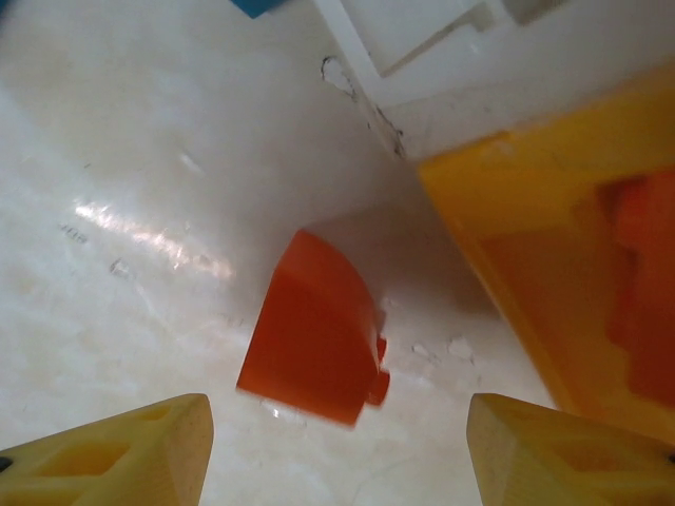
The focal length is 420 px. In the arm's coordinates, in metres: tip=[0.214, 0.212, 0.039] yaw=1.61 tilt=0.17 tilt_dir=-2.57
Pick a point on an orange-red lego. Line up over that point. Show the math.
Orange-red lego: at (312, 332)
Going straight down, the gripper lands at: (340, 414)
Offset right in the picture ≈ -0.005 m
Offset up in the picture ≈ 0.020 m
Picture right, in the arm's axes = (cos(yaw), sin(yaw)) = (cos(1.61), sin(1.61)) = (-0.039, 0.999)
Picture up, in the arm's axes = (-sin(yaw), cos(yaw)) = (-0.999, -0.039)
Move = offset right × picture right + offset up × picture up = -0.005 × (-0.039, 0.999) + 0.020 × (-0.999, -0.039) = (-0.020, -0.006) m
Target = tip + move = (0.214, 0.212) + (-0.020, -0.006) = (0.194, 0.206) m
Distance to move = √((-0.020)² + (-0.006)²) = 0.021 m
Lined up already (within 0.02 m)? 0.021 ≥ 0.02, so no
